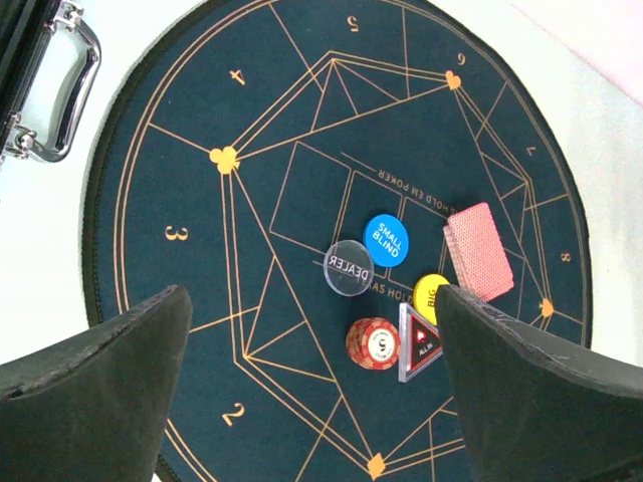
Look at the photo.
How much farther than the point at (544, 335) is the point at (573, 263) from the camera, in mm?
The depth offset of the point at (573, 263) relative to the point at (544, 335) is 458 mm.

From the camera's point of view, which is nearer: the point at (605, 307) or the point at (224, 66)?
Of the point at (605, 307) and the point at (224, 66), nearest the camera position is the point at (224, 66).

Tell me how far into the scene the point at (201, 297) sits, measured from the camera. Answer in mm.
The point at (201, 297) sits 326 mm from the camera.

